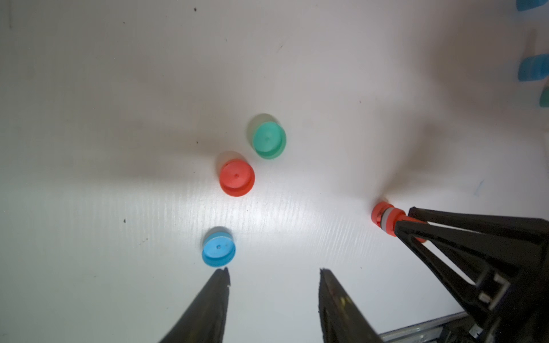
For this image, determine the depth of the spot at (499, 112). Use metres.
0.24
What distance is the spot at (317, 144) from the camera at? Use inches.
7
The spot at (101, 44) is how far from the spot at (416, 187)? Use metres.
0.30
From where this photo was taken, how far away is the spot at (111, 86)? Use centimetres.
11
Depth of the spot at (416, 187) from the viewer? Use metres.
0.22
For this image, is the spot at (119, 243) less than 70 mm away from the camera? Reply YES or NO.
NO
